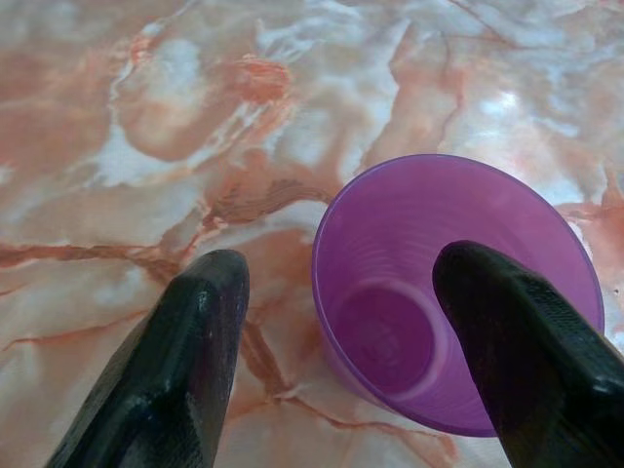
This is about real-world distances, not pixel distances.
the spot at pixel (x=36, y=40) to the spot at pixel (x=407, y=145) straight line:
23.6 cm
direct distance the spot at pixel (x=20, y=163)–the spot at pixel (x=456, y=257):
22.0 cm
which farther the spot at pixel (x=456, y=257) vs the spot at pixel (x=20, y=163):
the spot at pixel (x=20, y=163)
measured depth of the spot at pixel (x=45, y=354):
16.3 cm
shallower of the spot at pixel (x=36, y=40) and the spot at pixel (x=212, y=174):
the spot at pixel (x=212, y=174)
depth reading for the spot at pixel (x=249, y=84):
23.7 cm
